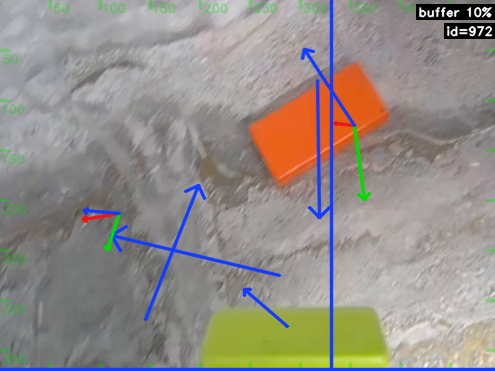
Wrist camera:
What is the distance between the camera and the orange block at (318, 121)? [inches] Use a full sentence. From the viewpoint of this photo, the orange block at (318, 121) is 8.8 in away.
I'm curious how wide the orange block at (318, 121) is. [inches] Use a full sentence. Measured across, the orange block at (318, 121) comes to 1.2 in.
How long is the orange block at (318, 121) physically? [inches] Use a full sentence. Taking its longest dimension, the orange block at (318, 121) measures about 2.3 in.
